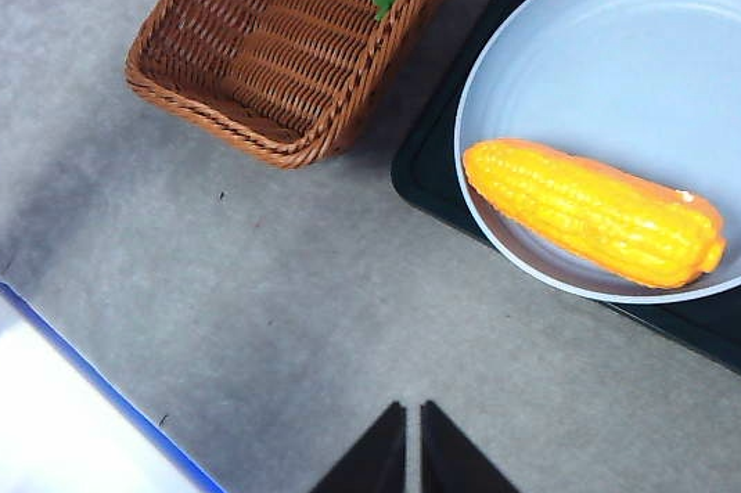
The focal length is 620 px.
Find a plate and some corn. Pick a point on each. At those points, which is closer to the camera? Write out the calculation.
Plate: pixel (676, 64), depth ~ 34.3 cm
Corn: pixel (593, 211), depth ~ 29.3 cm
Depths: 29.3 < 34.3
Closer: corn
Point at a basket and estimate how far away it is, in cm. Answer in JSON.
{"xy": [281, 64], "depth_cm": 44.7}
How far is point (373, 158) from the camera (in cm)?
40.8
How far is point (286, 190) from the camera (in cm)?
42.7
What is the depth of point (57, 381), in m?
0.449
